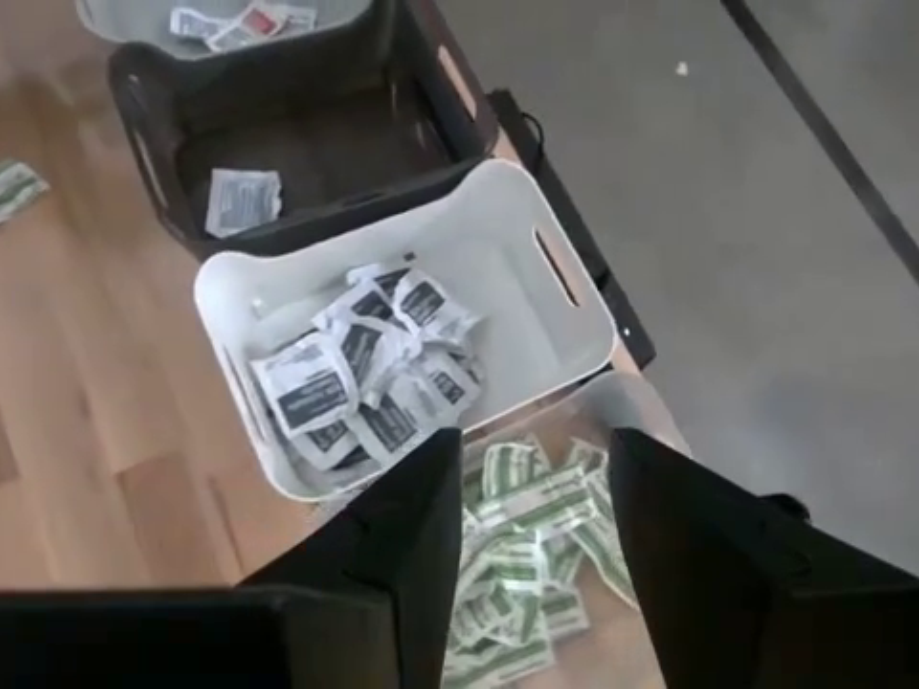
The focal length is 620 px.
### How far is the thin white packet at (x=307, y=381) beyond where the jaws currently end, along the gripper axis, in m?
In the pointing direction, the distance still to close between the jaws and the thin white packet at (x=307, y=381) is 0.224 meters.

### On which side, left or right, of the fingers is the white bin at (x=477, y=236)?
The white bin at (x=477, y=236) is positioned to the gripper's left.

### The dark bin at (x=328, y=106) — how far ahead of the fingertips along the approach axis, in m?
The remaining forward travel before the fingers are even with the dark bin at (x=328, y=106) is 0.378 meters.

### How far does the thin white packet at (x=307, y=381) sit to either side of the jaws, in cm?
The lateral move that lines the hand up with the thin white packet at (x=307, y=381) is 11.3 centimeters left.

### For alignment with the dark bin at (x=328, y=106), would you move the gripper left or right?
With respect to the fingers, the dark bin at (x=328, y=106) is located on the left.

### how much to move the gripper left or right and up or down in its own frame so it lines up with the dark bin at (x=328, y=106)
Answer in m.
The in-plane displacement from the gripper axis to the dark bin at (x=328, y=106) amounts to 0.125 meters left and 0.059 meters up.

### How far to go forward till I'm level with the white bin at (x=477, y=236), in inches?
Along the gripper's pointing direction, the white bin at (x=477, y=236) lies ahead of the fingertips by 12.6 inches.

